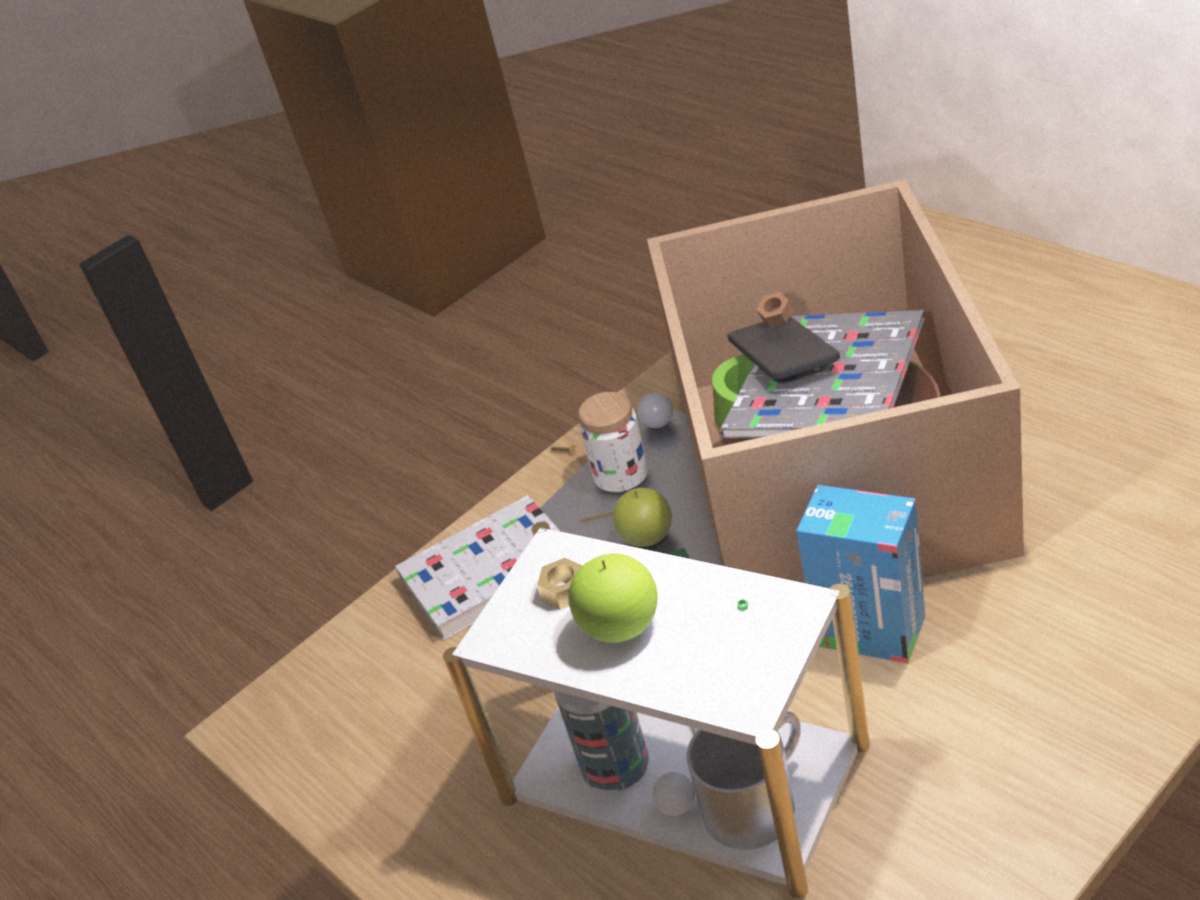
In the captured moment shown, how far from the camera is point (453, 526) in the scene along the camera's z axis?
169.6 cm

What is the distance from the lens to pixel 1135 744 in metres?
1.29

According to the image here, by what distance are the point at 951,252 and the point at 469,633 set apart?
95.8cm

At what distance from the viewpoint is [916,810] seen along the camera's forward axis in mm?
1283

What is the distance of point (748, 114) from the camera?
3693 mm

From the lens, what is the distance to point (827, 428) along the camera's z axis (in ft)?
4.44

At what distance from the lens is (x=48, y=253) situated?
389.3 centimetres

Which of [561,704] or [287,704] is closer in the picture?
[561,704]

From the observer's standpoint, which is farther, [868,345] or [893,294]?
[893,294]

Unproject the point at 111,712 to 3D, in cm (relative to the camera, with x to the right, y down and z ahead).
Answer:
(-84.9, 45.6, 253.1)

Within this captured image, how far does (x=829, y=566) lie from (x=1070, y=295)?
63.7cm

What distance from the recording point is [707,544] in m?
1.59

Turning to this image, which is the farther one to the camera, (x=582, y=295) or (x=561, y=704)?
(x=582, y=295)

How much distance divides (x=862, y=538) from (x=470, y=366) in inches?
73.65

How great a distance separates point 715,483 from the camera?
54.23 inches

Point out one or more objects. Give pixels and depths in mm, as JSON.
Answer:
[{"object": "can", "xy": [604, 742], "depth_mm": 1298}, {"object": "mug", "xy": [733, 770], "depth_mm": 1330}]

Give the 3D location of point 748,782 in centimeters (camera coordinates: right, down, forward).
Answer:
(13.5, 30.2, 132.2)

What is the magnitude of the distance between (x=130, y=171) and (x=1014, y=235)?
3.00 m
